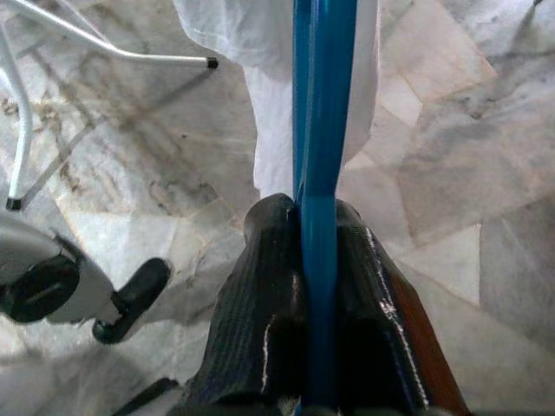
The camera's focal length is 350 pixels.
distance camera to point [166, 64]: 83.3 cm
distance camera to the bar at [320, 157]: 6.4 cm
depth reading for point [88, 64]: 92.6 cm
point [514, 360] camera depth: 63.6 cm
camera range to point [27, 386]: 65.9 cm
